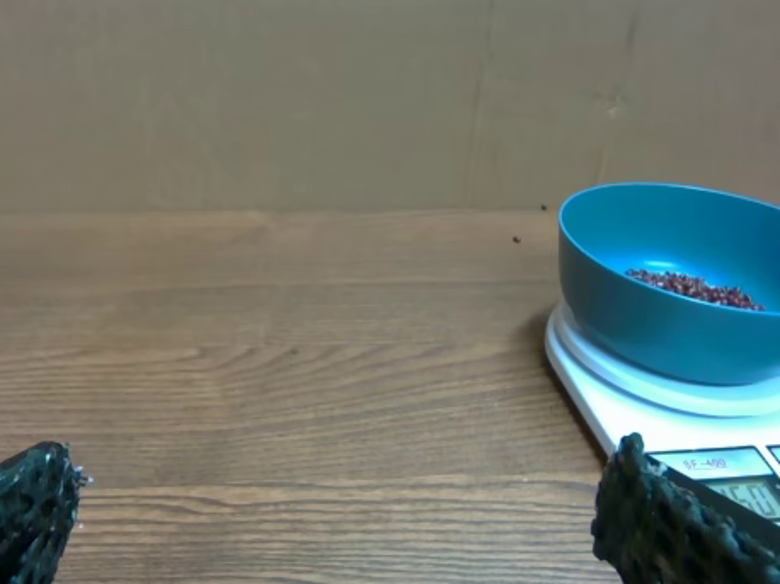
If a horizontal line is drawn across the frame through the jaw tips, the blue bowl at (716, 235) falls above it.
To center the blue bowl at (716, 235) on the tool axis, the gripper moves 26.3 cm to the right and 7.1 cm down.
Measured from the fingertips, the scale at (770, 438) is 31.1 cm away.
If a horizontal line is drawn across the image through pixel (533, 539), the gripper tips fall above it.
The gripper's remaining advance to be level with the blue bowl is 29.3 cm.
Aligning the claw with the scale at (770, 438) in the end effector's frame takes 23.1 cm to the right and 13.6 cm down.
